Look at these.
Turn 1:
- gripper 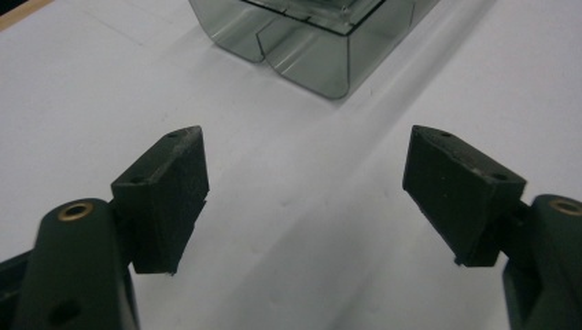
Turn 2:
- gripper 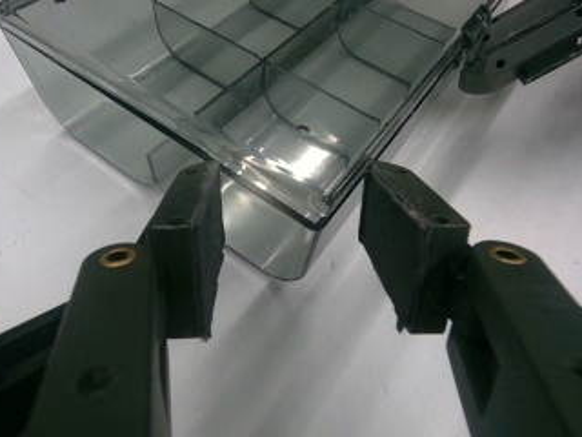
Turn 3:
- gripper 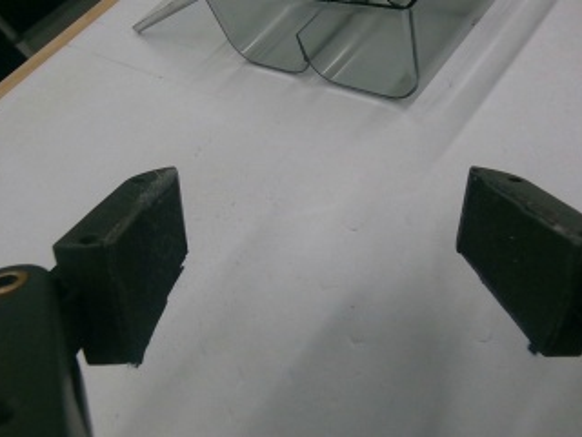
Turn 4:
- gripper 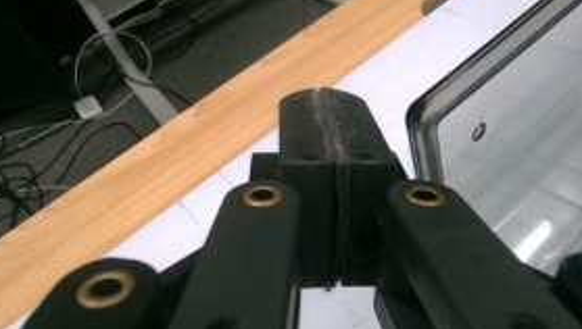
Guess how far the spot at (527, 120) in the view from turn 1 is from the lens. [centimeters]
13.9 cm
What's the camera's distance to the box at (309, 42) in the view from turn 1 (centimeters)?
13.8 cm
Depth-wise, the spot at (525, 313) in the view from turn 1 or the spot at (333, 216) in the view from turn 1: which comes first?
the spot at (525, 313) in the view from turn 1
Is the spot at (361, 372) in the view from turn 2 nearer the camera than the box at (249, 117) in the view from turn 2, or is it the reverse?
the spot at (361, 372) in the view from turn 2
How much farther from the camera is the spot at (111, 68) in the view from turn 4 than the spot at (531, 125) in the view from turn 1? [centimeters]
144.4 cm
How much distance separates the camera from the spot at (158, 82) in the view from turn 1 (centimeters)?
19.9 cm
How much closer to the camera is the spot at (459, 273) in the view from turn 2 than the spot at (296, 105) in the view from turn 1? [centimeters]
9.1 cm
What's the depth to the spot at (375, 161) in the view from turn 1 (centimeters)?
14.1 cm
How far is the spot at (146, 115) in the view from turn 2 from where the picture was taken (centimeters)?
10.5 cm
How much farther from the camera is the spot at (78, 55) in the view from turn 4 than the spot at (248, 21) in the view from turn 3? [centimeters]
124.5 cm
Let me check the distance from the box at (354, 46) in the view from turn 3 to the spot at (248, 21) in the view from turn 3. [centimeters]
6.5 cm
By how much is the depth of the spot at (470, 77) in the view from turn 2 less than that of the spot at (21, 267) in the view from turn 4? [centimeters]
15.5 cm
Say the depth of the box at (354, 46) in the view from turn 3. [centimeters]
16.0 cm
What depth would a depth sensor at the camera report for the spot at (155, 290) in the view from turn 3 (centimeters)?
8.9 cm
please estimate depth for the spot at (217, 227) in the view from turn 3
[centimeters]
16.9 cm
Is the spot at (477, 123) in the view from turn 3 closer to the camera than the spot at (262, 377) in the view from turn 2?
no
